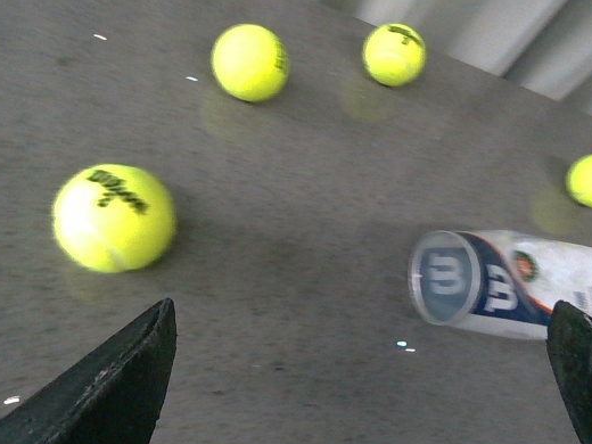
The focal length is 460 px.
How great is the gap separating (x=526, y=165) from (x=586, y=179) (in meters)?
0.07

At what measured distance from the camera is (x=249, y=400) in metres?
0.29

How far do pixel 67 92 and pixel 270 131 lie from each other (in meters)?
0.17

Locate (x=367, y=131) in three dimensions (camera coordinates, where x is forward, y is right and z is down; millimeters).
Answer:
(485, 76, -97)

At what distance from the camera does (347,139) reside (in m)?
0.47

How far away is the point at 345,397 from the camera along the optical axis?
0.31m

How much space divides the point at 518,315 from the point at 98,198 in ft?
1.04

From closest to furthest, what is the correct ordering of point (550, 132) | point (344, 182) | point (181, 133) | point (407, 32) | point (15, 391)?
point (15, 391) < point (181, 133) < point (344, 182) < point (407, 32) < point (550, 132)

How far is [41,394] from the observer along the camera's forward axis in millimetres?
72

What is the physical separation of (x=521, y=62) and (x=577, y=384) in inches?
27.88

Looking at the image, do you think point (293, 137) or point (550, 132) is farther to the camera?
point (550, 132)

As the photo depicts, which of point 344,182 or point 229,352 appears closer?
point 229,352

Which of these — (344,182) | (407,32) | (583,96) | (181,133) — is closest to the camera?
(181,133)

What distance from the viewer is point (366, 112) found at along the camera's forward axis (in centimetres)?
50.5

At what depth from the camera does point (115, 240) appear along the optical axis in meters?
0.27

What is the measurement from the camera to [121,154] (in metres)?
0.36

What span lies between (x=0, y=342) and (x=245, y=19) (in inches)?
15.96

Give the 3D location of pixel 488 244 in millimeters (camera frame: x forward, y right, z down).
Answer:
(358, 155, 18)

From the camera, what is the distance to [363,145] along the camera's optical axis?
471 mm

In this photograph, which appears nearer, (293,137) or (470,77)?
(293,137)

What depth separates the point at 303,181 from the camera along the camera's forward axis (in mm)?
410

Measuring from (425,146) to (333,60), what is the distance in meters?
0.15

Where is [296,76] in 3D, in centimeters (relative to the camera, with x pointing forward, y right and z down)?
(49.3, 0.1, -15.7)
